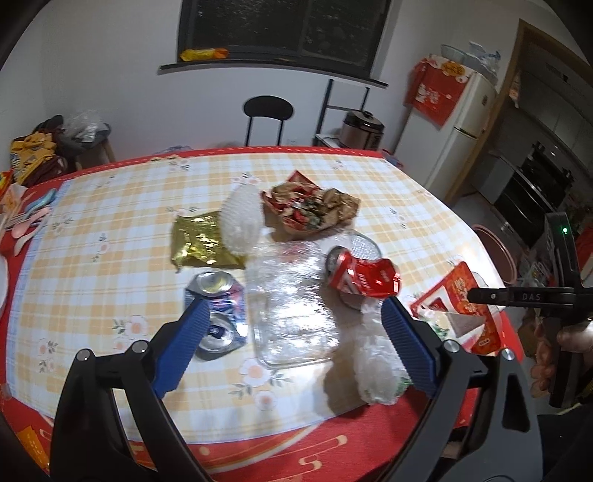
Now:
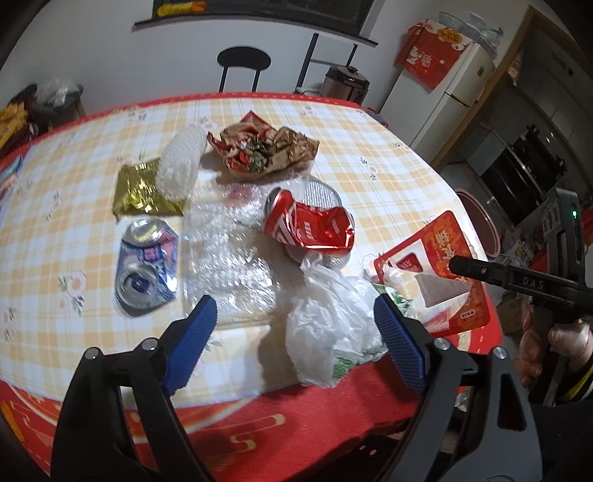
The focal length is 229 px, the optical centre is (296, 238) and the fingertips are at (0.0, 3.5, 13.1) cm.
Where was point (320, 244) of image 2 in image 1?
[376, 292]
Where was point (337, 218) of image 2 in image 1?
[386, 269]
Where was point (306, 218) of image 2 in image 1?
[360, 270]
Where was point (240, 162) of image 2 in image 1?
[297, 221]
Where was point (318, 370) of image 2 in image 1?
[387, 388]
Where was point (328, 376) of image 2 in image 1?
[392, 393]
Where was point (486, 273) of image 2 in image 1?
[495, 298]
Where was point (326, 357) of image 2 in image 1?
[394, 376]
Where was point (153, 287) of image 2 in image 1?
[229, 333]
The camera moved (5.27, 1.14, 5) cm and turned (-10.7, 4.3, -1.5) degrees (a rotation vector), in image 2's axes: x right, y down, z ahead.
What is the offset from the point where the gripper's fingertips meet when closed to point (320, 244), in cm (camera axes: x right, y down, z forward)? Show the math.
Match in image 1: (376, 292)
Lens distortion: too large to triangulate
Depth by eye ≈ 22.5 cm
Right of the camera = (x - centre x) × depth / focal length = (320 - 296) × 22.5 / 229 = 2.4 cm
Down from the camera = (y - centre y) × depth / focal length = (244 - 238) × 22.5 / 229 = 0.6 cm
Offset = (right, down, depth) - fingertips = (2.4, 0.6, 22.5) - (0.0, 3.5, 13.1) = (2.4, -2.9, 9.4) cm
Would closing now pinch that exact spot? no
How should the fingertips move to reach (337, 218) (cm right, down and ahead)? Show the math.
Match in image 1: (386, 269)
Lens distortion: too large to triangulate
Depth by eye ≈ 25.1 cm
Right of the camera = (x - centre x) × depth / focal length = (337 - 296) × 25.1 / 229 = 4.5 cm
Down from the camera = (y - centre y) × depth / focal length = (218 - 238) × 25.1 / 229 = -2.2 cm
Offset = (right, down, depth) - fingertips = (4.5, -2.2, 25.1) - (0.0, 3.5, 13.1) = (4.5, -5.7, 12.0) cm
Would closing now pinch that exact spot? no
